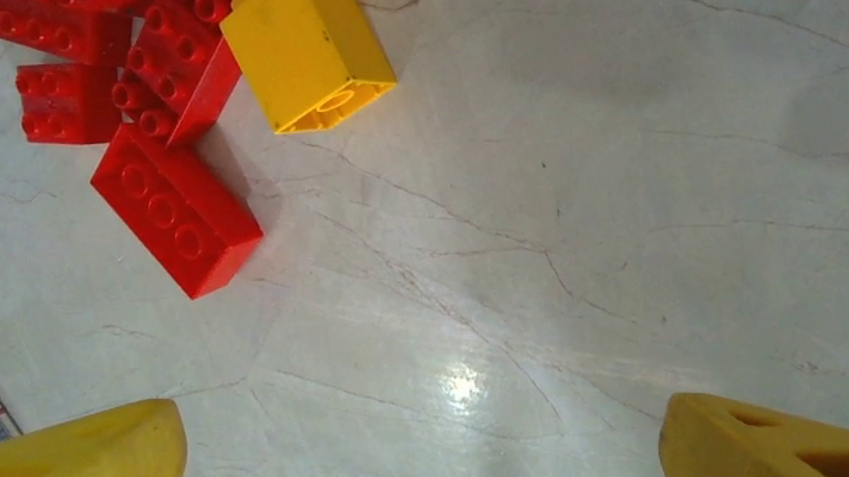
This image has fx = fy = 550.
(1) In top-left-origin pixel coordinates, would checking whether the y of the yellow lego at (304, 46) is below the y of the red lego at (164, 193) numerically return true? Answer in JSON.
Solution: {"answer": "yes"}
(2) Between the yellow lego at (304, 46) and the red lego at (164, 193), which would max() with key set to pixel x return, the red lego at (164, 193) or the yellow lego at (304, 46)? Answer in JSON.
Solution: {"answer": "the yellow lego"}
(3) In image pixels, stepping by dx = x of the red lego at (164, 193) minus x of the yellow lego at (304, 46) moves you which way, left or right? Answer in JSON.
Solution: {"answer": "left"}
